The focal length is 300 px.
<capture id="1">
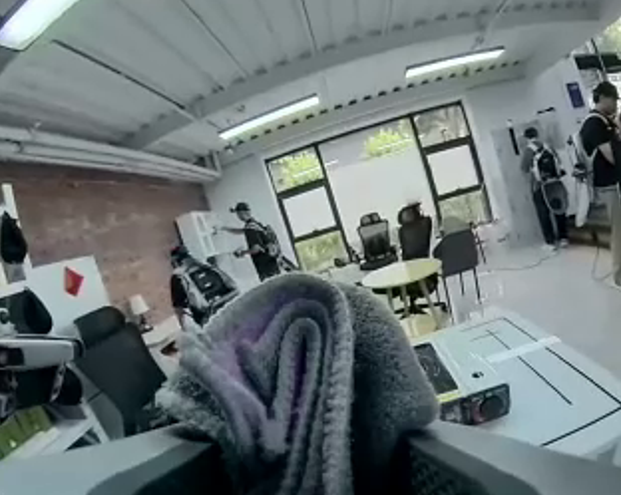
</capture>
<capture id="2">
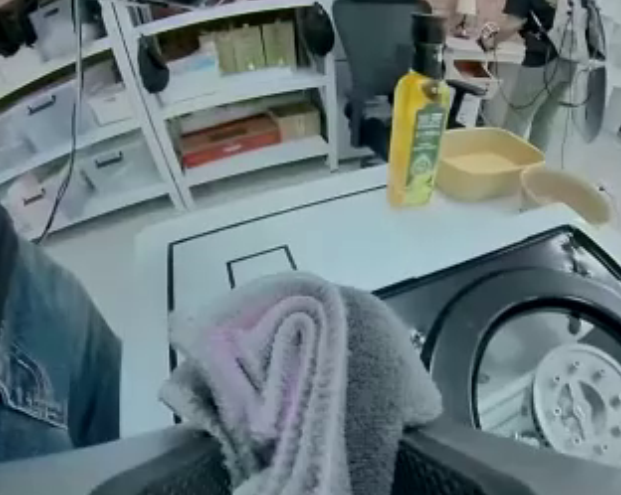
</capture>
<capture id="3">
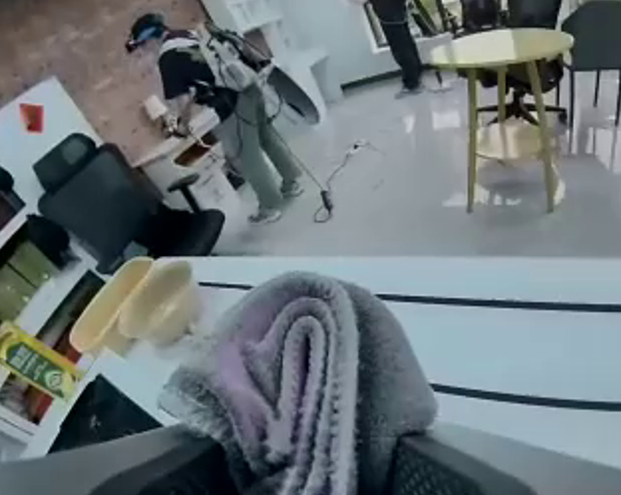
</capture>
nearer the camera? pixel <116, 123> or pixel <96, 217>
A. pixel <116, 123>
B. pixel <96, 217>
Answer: B.
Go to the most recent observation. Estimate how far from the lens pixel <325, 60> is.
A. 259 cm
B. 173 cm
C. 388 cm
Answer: C.
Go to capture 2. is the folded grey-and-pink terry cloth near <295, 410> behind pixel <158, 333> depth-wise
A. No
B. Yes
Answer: A.
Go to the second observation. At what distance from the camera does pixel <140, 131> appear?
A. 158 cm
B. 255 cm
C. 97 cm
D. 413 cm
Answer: A.
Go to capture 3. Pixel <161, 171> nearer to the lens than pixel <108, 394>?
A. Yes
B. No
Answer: B.
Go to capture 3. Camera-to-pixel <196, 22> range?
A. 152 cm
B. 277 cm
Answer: B.
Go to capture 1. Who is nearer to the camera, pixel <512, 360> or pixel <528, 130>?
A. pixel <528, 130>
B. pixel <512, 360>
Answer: B.
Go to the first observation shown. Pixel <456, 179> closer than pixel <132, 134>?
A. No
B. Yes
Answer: A.
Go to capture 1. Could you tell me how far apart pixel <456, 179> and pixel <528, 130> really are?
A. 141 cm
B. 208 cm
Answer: A.
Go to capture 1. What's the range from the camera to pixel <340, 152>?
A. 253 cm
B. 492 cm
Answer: B.
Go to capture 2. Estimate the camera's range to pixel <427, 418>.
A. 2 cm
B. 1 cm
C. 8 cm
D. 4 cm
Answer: C.
